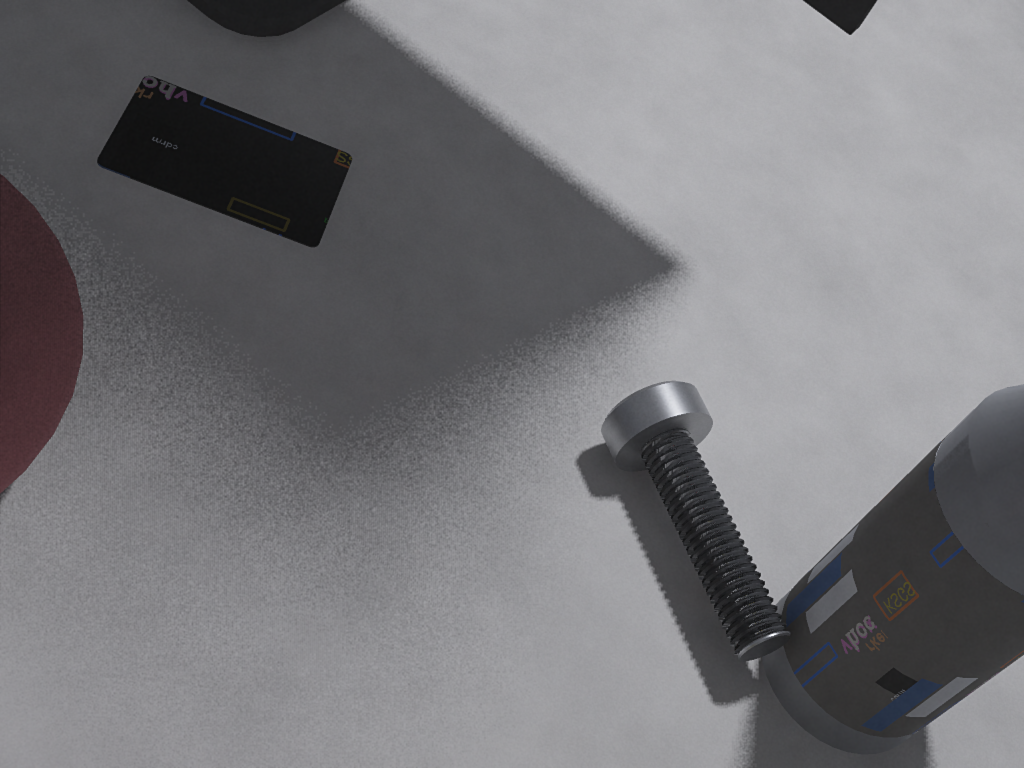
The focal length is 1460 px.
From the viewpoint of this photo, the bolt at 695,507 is 498 mm away.
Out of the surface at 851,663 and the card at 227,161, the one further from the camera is the card at 227,161.
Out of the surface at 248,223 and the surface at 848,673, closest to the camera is the surface at 848,673.
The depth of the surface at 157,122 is 554 mm.
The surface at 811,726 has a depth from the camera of 489 mm.
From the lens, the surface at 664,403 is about 507 mm away.
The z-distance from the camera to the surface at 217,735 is 424 mm.
